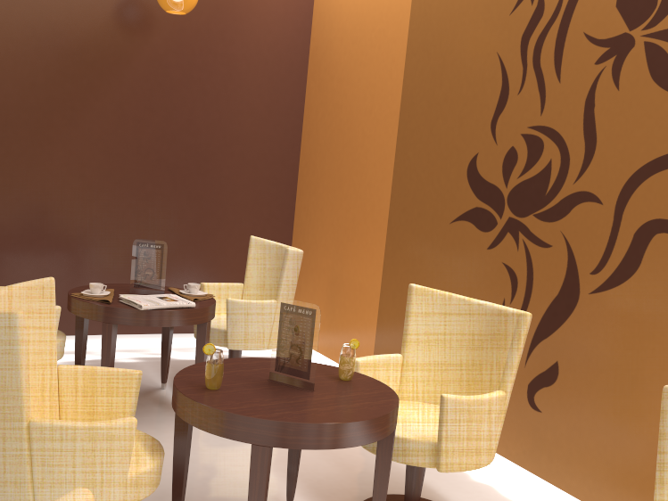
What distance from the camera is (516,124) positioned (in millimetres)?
4261

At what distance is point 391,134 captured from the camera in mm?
5375

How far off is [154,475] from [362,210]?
328 centimetres

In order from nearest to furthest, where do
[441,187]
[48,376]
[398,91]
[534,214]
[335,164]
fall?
[48,376] < [534,214] < [441,187] < [398,91] < [335,164]

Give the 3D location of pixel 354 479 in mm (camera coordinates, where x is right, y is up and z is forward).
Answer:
(103, -1150, 3947)

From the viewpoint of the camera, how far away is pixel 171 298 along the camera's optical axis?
452cm

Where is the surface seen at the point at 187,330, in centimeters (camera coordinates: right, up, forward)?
(-120, -65, 640)

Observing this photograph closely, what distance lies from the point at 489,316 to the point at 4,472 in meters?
2.18

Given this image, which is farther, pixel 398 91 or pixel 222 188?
pixel 222 188

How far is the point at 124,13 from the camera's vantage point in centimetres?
583

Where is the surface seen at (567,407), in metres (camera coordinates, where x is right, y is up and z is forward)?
(1.12, -0.76, 3.83)

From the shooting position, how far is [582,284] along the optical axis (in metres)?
3.79

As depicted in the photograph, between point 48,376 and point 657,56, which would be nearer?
point 48,376

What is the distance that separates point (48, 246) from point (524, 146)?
3501 mm

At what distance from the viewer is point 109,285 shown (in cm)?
492

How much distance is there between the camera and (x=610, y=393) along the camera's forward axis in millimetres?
3607

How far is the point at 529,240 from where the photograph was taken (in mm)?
4130

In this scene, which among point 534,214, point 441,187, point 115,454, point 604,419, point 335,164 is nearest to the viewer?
point 115,454

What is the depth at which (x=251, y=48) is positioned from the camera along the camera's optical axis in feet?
20.8

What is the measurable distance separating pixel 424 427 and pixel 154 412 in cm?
193

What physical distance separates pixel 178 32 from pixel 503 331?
3753 millimetres

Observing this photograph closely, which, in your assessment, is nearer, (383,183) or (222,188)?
(383,183)

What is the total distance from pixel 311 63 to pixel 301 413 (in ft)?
14.3
